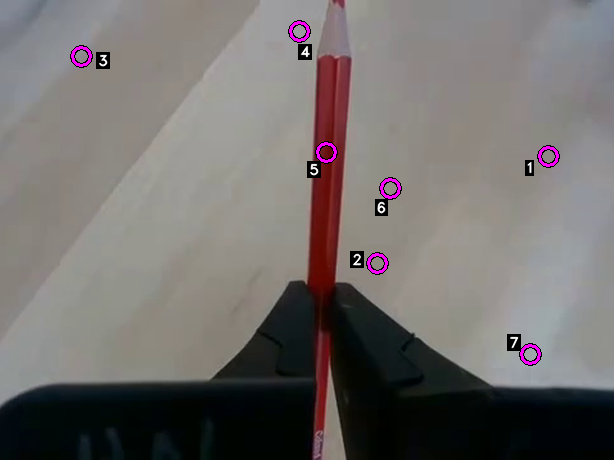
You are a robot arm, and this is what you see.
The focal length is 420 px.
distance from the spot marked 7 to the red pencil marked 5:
7.9 inches
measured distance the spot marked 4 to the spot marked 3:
4.1 inches
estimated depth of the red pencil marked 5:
3.5 inches
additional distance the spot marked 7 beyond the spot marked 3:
1.9 inches
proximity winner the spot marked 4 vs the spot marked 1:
The spot marked 4
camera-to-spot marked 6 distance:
8.5 inches
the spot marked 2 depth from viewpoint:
8.2 inches
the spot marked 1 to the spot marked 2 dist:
5.0 inches
